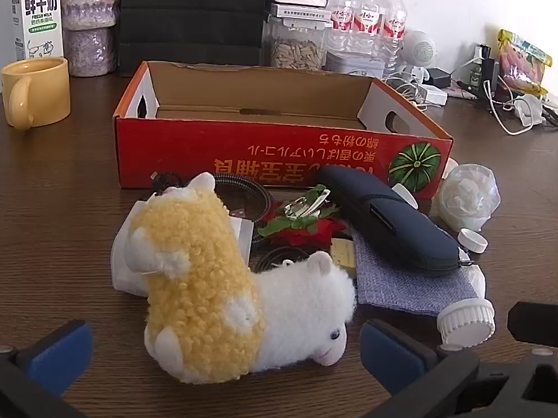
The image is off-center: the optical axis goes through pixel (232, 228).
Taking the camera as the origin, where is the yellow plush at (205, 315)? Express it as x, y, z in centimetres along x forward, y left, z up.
(19.4, 1.0, -4.5)

